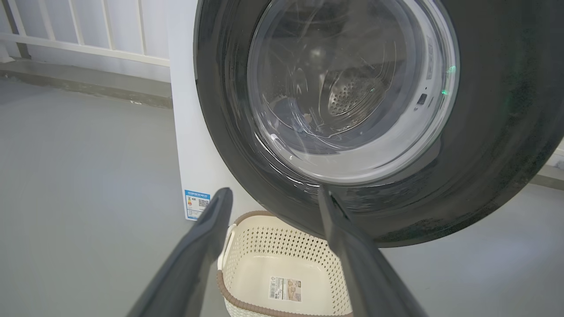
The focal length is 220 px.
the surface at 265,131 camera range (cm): 42.7
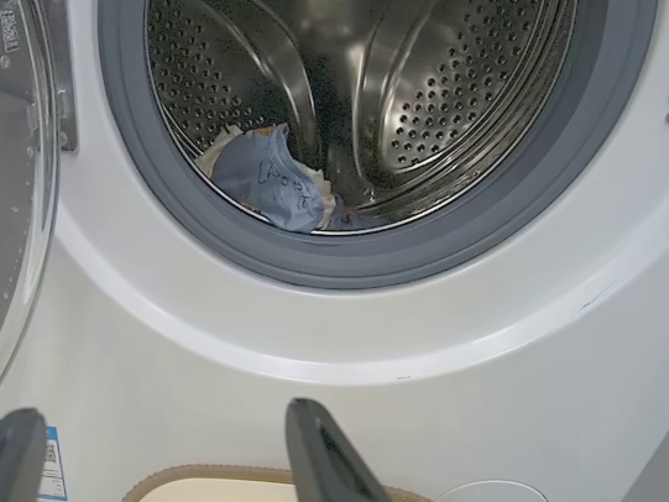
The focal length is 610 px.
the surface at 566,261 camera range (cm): 45.1
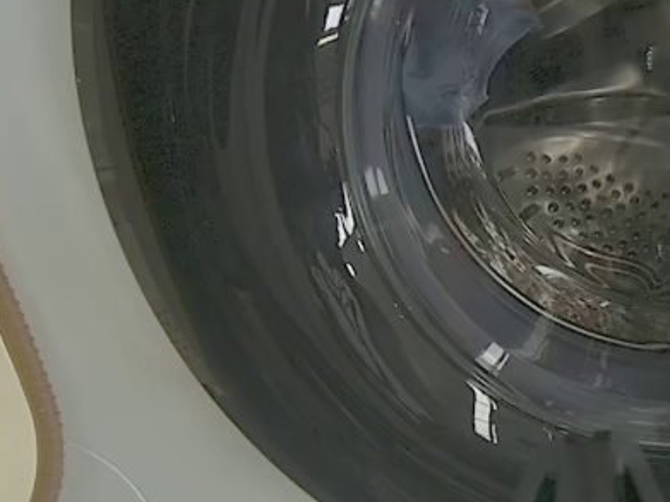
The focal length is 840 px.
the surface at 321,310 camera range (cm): 38.2
